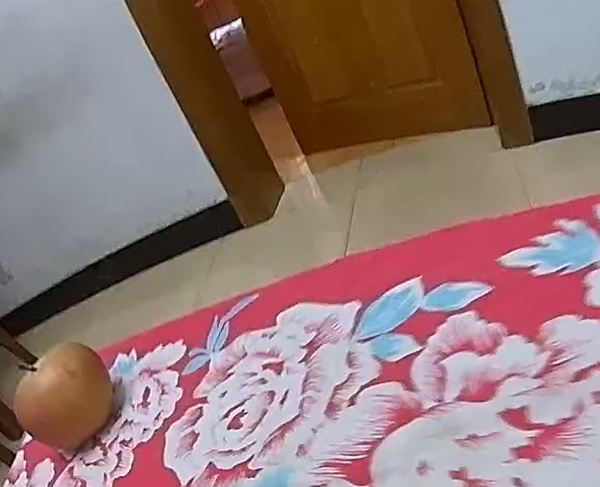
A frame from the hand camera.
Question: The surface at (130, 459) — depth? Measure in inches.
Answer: About 12.2 in.

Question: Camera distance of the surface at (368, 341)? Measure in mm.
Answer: Close to 292 mm.

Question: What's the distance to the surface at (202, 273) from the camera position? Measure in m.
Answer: The surface at (202, 273) sits about 1.836 m away.

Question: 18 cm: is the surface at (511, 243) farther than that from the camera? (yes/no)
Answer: yes

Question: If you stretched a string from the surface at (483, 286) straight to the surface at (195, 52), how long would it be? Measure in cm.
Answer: About 163.2 cm, straight-line.

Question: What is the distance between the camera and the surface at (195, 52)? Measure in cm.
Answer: It's roughly 171.5 cm from the lens.

